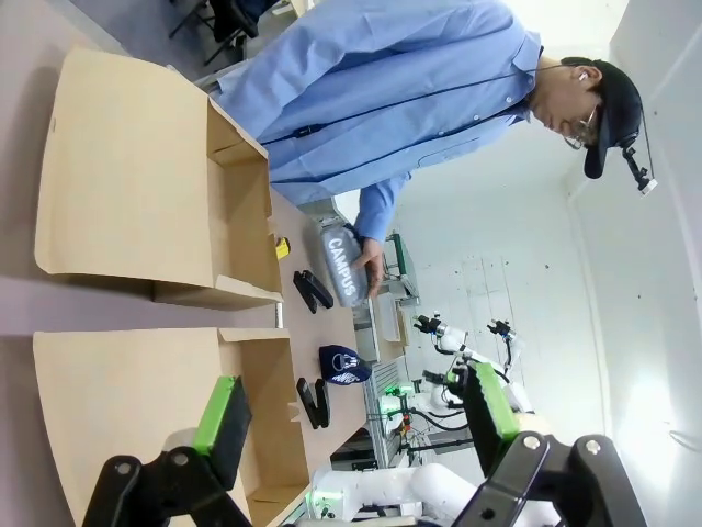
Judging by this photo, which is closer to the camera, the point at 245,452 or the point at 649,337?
the point at 245,452

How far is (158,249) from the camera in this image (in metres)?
0.32

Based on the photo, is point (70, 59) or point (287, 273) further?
point (287, 273)

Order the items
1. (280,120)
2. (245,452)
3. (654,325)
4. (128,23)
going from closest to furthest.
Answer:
(245,452), (280,120), (128,23), (654,325)

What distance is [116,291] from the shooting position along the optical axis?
35.8cm

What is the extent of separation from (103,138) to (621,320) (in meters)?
3.78

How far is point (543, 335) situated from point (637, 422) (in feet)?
4.17

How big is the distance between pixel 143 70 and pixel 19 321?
262 mm

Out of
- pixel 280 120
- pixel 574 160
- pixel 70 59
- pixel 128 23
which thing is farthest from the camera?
pixel 574 160

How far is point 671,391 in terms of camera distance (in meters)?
2.19

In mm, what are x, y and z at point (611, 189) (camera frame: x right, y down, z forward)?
(2251, -690, 2880)

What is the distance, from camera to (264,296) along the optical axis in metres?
0.49

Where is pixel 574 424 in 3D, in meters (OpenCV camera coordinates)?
(2.159, 1.495, 3.228)

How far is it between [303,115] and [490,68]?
0.36 metres

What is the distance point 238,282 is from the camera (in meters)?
0.43

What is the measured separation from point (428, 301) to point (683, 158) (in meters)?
2.59

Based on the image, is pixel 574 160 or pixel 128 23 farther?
pixel 574 160

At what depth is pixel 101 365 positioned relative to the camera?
0.842 ft

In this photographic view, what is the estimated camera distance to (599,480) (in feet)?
0.23

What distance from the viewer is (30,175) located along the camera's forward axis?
0.26 meters

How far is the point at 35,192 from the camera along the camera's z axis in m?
0.27

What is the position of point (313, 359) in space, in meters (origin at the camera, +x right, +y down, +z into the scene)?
(-0.082, 0.196, 0.850)

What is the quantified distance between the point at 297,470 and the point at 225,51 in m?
2.50
